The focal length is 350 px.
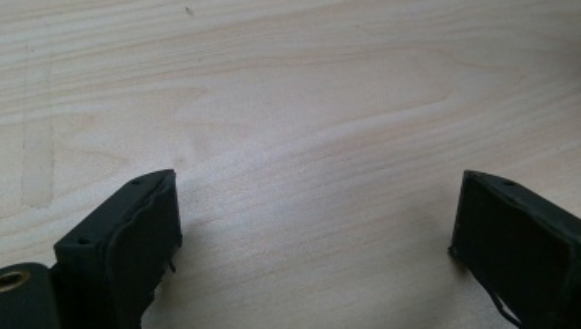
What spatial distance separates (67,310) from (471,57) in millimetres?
152

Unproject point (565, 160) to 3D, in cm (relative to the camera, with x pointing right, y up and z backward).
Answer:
(9.1, 0.1, -11.7)

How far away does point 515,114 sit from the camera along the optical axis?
0.126 metres

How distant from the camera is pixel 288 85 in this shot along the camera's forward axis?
0.132 metres

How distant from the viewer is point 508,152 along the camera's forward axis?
119 millimetres

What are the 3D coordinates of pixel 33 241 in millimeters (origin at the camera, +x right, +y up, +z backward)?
(-76, -23, -102)

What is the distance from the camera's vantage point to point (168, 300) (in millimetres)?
94

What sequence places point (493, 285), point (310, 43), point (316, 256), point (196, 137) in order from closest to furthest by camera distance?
point (493, 285)
point (316, 256)
point (196, 137)
point (310, 43)

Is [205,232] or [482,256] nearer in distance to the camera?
[482,256]

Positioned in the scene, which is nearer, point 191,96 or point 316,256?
point 316,256

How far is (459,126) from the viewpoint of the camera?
0.124 m

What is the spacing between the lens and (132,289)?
6.5cm

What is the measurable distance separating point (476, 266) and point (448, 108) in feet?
0.211

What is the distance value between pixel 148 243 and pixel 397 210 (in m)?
0.072

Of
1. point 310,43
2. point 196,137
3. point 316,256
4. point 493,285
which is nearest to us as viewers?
point 493,285

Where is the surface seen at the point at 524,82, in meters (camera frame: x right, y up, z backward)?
(0.089, 0.031, -0.134)

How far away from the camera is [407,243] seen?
103 mm

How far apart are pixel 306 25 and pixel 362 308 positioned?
0.112 meters

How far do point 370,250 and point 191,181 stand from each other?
5.9 centimetres

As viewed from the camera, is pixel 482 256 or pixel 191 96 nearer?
pixel 482 256

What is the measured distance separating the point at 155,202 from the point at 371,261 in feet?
0.200

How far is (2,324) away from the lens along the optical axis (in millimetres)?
47

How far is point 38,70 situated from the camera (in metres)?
0.136
